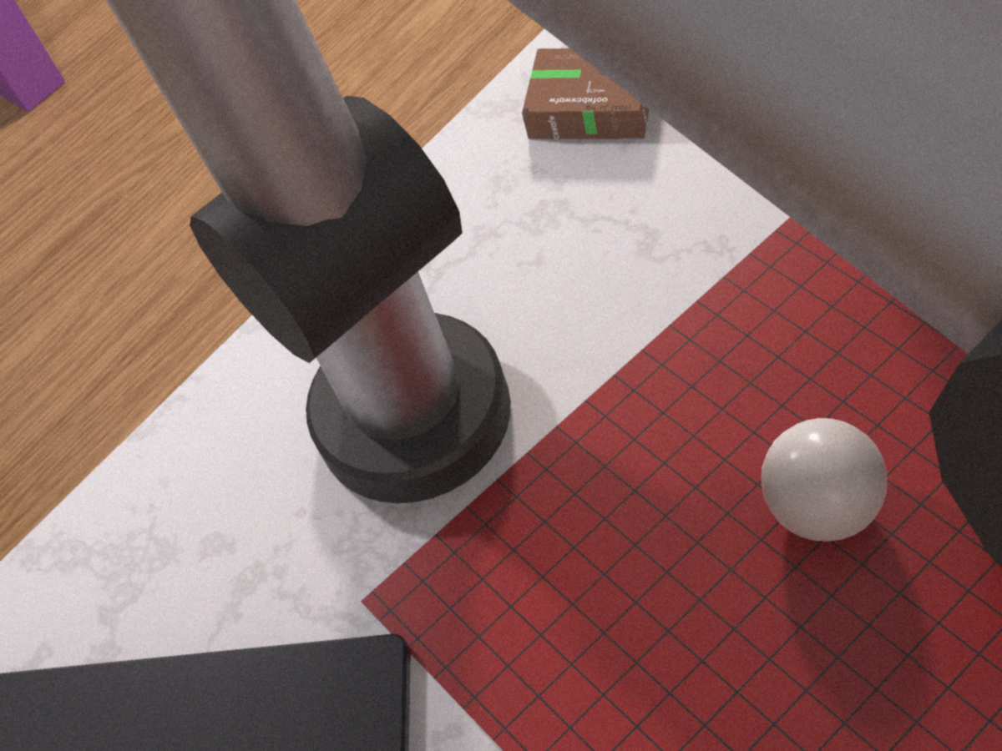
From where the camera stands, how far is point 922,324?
2.651 feet

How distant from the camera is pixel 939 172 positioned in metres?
0.238

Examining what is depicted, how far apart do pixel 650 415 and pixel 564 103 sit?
261 mm

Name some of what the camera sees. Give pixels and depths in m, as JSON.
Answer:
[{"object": "box", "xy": [578, 101], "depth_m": 0.937}]

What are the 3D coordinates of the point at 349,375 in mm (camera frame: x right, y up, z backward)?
(-86, 0, -739)

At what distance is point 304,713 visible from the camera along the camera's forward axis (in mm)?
728

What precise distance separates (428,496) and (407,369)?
3.77 inches

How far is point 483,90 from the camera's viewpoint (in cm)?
100.4

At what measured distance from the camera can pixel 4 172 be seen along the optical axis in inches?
90.58

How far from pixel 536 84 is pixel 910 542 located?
1.421 ft

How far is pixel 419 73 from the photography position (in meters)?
2.236

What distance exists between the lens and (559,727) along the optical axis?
708 mm

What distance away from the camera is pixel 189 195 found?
217.6cm

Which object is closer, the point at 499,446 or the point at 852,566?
the point at 852,566

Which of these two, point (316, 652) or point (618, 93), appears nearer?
point (316, 652)

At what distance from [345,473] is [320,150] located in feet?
0.797

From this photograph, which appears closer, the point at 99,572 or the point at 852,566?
the point at 852,566

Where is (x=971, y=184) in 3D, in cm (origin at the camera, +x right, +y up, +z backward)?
(8.5, 3.5, -23.5)
